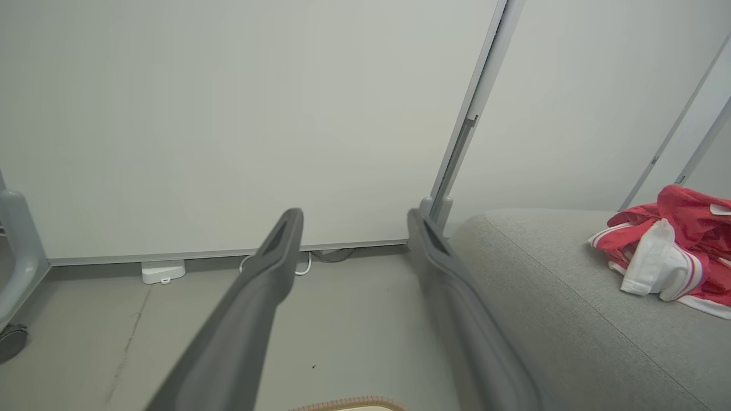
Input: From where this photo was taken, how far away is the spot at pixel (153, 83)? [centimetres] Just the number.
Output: 49.0
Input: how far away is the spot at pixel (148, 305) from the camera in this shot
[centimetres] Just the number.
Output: 60.9
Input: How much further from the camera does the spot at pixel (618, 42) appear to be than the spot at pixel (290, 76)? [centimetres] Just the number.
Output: 23.8
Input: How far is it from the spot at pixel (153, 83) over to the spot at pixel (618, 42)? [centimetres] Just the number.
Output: 121.6
